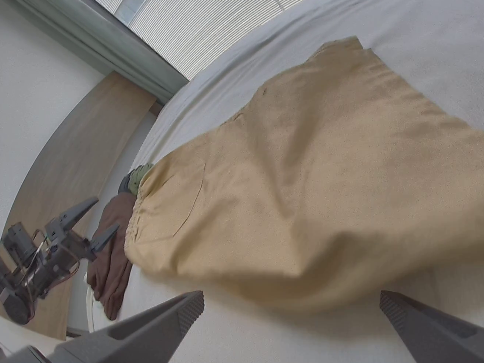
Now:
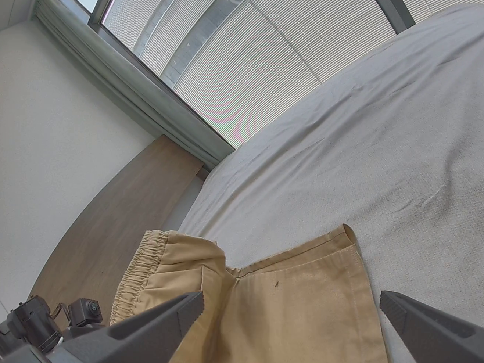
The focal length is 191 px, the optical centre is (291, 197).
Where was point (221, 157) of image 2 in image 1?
[174, 90]
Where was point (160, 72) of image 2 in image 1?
[114, 9]
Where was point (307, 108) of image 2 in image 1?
[264, 33]
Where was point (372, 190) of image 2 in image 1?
hidden
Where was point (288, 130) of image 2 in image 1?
[242, 53]
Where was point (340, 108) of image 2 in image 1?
[292, 27]
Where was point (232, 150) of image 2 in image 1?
[186, 82]
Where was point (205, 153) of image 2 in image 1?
[159, 87]
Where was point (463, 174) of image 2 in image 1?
[386, 51]
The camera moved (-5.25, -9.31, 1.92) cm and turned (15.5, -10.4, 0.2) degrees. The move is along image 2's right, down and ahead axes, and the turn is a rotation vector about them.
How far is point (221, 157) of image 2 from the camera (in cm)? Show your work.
Same point in image 1: (174, 90)
Lens distortion: too large to triangulate
Depth ≈ 133.7 cm
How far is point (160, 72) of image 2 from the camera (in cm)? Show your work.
Same point in image 1: (114, 9)
Lens distortion: too large to triangulate
Depth ≈ 103.5 cm
